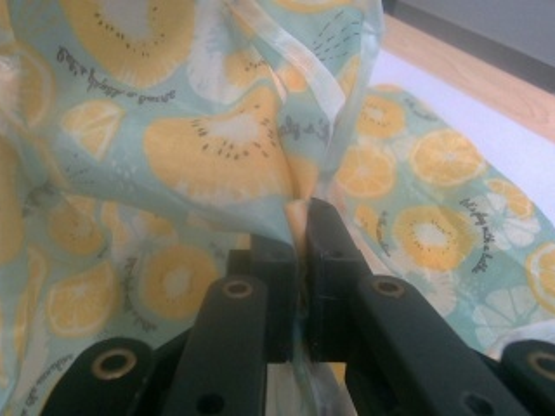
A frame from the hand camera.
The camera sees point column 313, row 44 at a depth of 12.1 centimetres.
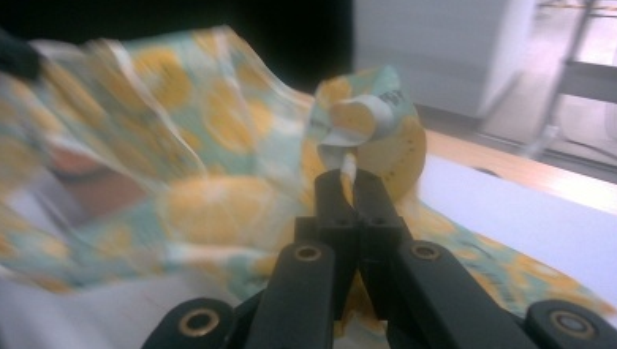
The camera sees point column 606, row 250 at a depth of 34.2 centimetres.
